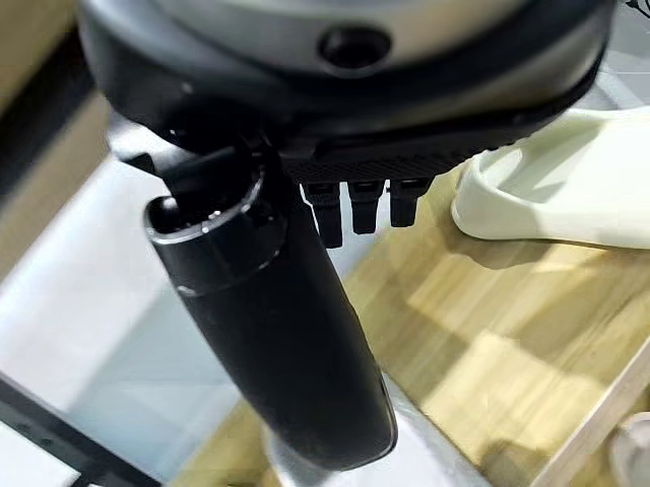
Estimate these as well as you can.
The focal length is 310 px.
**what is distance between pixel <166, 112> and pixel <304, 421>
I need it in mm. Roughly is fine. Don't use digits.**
eighty-one millimetres

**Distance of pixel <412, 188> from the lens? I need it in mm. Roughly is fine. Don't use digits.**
one hundred twenty-two millimetres

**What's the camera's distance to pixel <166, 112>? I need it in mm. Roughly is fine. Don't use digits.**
fifty-one millimetres

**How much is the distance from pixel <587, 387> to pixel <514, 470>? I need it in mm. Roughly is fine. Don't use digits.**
fifty-six millimetres

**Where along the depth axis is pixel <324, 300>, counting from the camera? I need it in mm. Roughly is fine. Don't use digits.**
seventy-one millimetres

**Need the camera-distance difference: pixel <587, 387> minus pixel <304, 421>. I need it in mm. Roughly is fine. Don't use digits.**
sixty-seven millimetres

